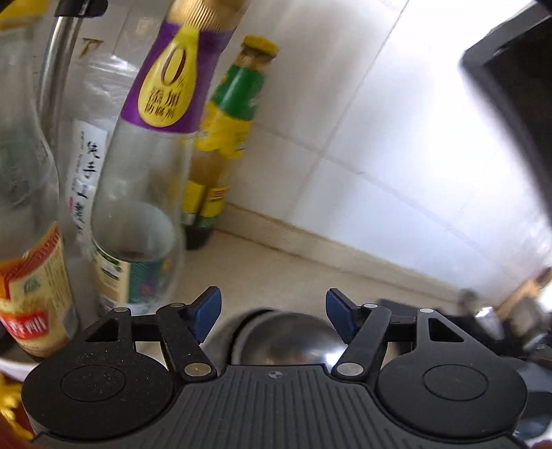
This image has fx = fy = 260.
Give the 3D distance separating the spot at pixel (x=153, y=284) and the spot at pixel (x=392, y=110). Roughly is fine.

The direct distance between the spot at pixel (x=153, y=284) and the spot at pixel (x=392, y=110) works out to 39 cm.

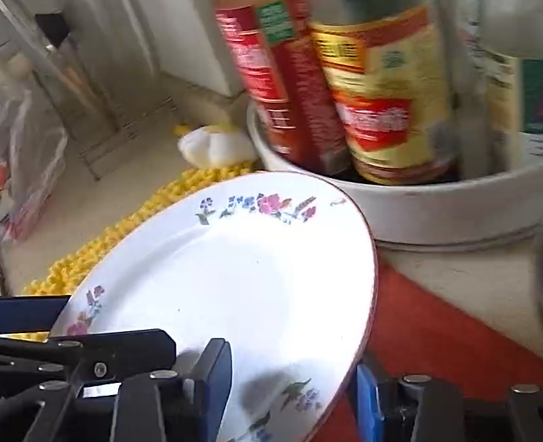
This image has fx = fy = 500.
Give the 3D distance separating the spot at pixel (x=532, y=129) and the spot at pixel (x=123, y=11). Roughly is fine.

The direct distance between the spot at pixel (x=532, y=129) and the spot at pixel (x=123, y=11) works out to 37 cm.

